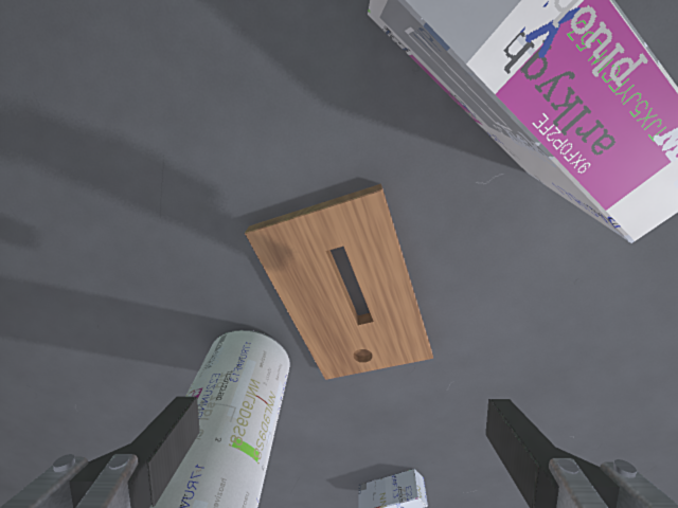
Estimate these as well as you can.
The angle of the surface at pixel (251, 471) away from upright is 0°.
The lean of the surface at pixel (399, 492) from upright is 0°.
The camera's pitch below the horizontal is 59°.
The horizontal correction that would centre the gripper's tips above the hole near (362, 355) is 45 mm.
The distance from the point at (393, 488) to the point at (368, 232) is 244 mm.
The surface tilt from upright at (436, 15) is 90°.
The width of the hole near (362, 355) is 12 mm.
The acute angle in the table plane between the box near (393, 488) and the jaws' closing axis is 35°.
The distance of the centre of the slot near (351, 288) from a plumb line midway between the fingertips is 8 mm.
